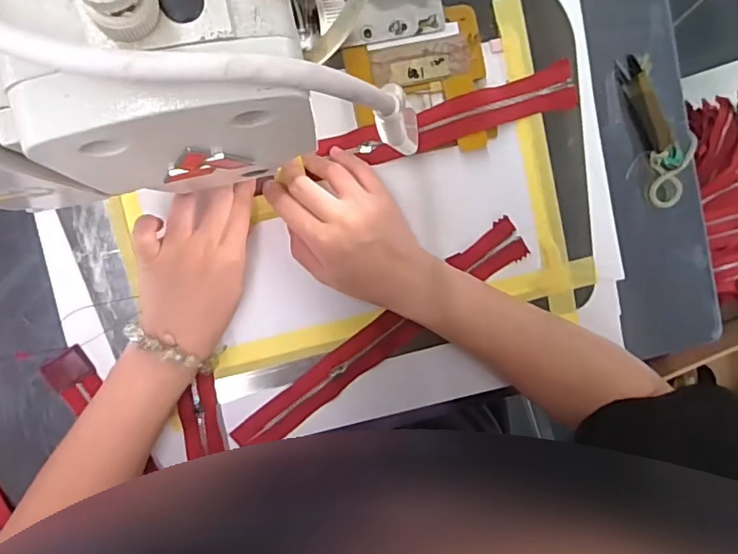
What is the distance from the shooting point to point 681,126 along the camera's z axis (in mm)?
467

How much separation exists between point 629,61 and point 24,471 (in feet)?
1.976

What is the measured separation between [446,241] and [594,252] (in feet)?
0.441

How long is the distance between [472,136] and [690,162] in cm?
20.7

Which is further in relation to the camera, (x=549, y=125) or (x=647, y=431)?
(x=549, y=125)

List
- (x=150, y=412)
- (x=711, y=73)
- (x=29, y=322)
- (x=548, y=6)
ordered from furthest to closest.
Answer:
(x=711, y=73), (x=548, y=6), (x=29, y=322), (x=150, y=412)

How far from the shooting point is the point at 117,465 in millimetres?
350

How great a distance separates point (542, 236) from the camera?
45.5 cm

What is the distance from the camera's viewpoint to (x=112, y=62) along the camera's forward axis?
0.456ft

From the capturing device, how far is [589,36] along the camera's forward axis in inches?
17.82

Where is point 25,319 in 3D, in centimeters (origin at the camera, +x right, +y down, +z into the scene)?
(-26.6, 3.3, 39.4)

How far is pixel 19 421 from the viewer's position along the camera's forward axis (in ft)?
1.303

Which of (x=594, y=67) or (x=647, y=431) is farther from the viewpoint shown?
(x=594, y=67)

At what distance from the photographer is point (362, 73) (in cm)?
41.4

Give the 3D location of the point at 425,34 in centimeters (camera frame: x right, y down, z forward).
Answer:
(4.5, -19.5, 41.7)

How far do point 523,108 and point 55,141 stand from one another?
1.235ft

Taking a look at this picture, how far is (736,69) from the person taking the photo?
0.767 metres

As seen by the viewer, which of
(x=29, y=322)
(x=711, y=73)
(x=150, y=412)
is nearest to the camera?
(x=150, y=412)

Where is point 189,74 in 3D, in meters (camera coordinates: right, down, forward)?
(-0.051, -0.058, 0.147)

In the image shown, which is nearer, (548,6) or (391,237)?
(391,237)

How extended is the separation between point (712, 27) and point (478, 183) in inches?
58.80

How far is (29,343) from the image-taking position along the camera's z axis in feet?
1.296

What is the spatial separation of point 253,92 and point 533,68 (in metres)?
0.351
